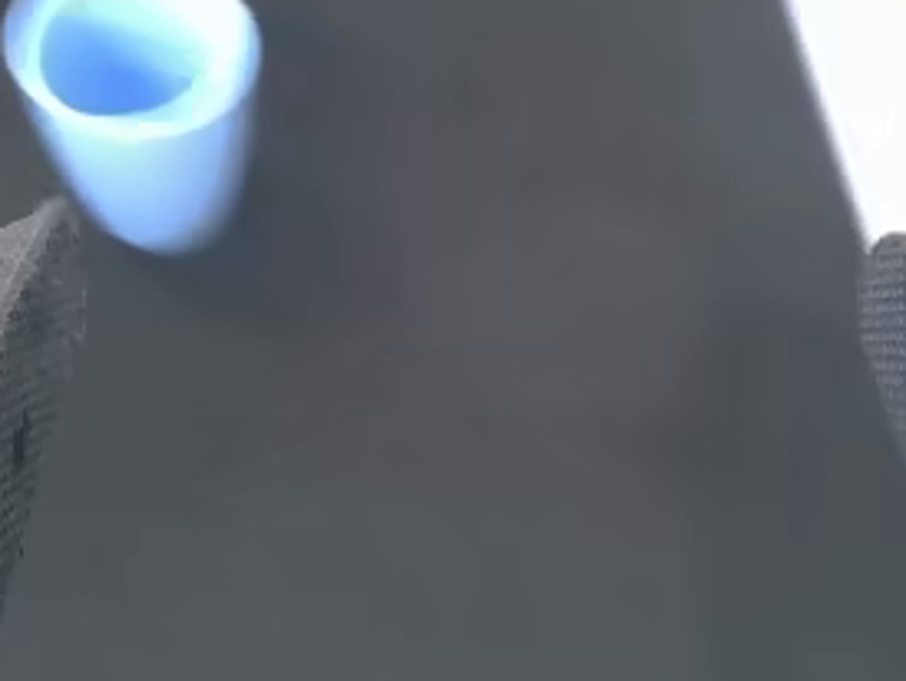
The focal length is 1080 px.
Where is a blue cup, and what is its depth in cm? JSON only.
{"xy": [127, 34], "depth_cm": 40.5}
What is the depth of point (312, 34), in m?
0.51
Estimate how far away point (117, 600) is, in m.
0.39
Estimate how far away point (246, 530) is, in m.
0.40
